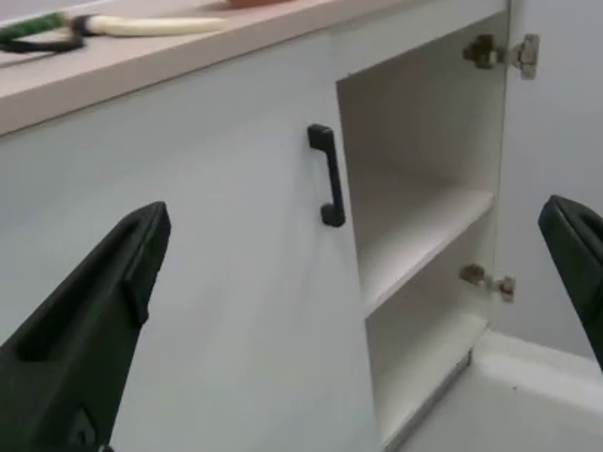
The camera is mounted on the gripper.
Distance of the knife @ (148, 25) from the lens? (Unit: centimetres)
about 37.9 centimetres

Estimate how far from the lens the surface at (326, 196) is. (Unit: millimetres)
about 484 millimetres

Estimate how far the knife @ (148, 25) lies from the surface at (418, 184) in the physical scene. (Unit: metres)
about 0.602 metres

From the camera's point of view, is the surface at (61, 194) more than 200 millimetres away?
yes

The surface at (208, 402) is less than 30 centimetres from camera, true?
no

